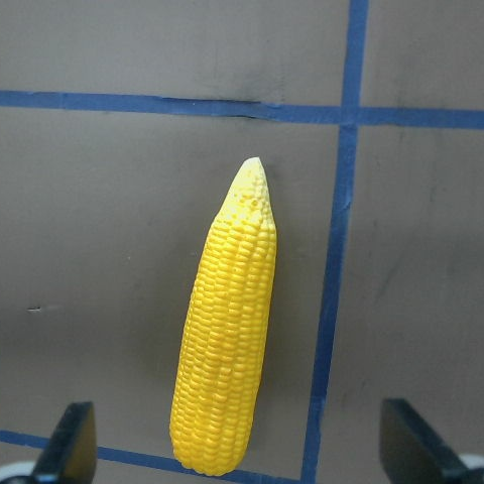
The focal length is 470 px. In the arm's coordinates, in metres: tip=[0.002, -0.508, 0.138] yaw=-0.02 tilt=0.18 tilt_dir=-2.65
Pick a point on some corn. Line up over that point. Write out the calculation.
Corn: at (227, 320)
Going straight down, the gripper lands at: (247, 317)
Gap right in the image: about -0.011 m
Gap up in the image: about -0.001 m
Image right, in the arm's axes = (cos(yaw), sin(yaw)) = (cos(-0.02), sin(-0.02)) = (1.000, -0.020)
Image up, in the arm's axes = (-sin(yaw), cos(yaw)) = (0.020, 1.000)
Move = gap right * image right + gap up * image up = -0.011 * (1.000, -0.020) + (-0.001) * (0.020, 1.000) = (-0.011, -0.001) m
New position = tip + move = (0.002, -0.508) + (-0.011, -0.001) = (-0.009, -0.509) m
Length of the move = sqrt((-0.011)^2 + (-0.001)^2) = 0.011 m
Lined up to begin with (within 0.02 m)? 0.011 < 0.02, so yes
